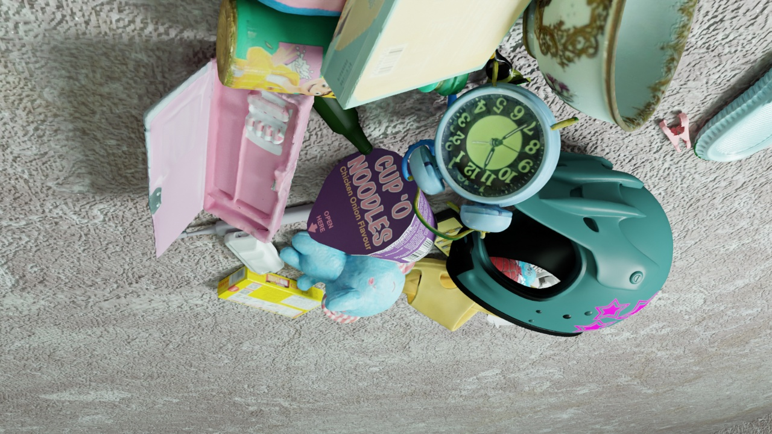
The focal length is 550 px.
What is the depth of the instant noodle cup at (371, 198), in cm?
64.6
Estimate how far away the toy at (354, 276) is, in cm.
76.7
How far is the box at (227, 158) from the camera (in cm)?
53.4
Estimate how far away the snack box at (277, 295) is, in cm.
86.3
